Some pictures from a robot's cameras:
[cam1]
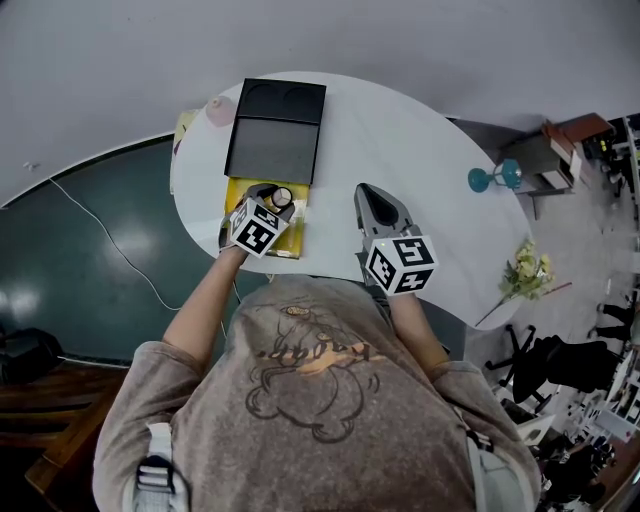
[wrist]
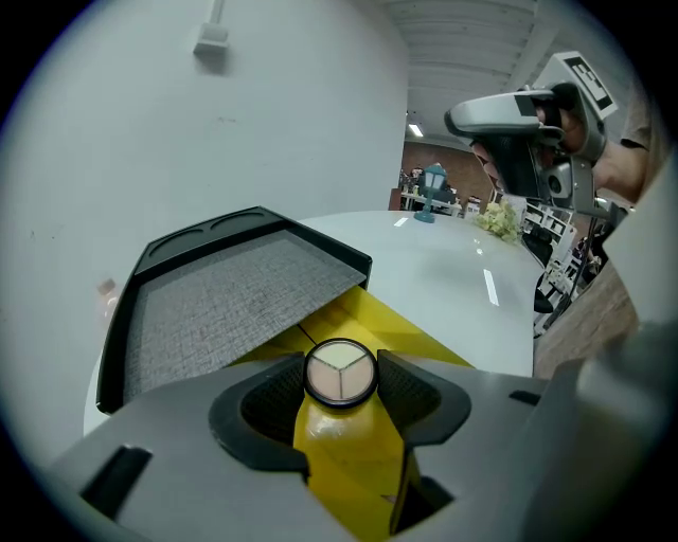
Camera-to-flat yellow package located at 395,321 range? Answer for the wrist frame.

roughly 12.3 cm

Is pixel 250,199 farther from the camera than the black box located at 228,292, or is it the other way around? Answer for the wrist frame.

pixel 250,199

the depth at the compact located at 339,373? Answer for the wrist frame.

roughly 9.7 cm

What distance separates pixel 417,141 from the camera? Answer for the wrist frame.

roughly 414.5 cm

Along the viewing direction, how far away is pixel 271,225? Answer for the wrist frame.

roughly 19.5 cm

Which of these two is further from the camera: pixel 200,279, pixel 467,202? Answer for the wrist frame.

pixel 467,202

